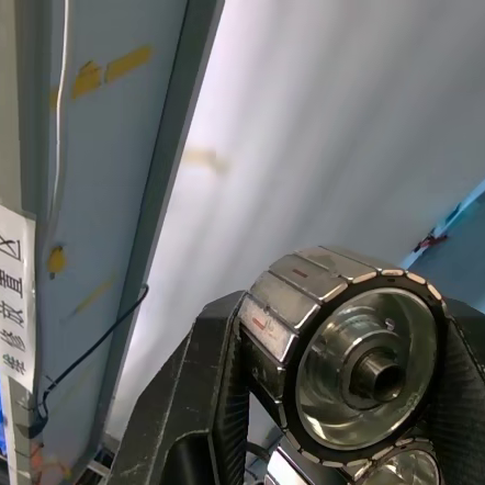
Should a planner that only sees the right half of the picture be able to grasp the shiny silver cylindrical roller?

yes

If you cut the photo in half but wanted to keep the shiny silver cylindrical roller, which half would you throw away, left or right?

left

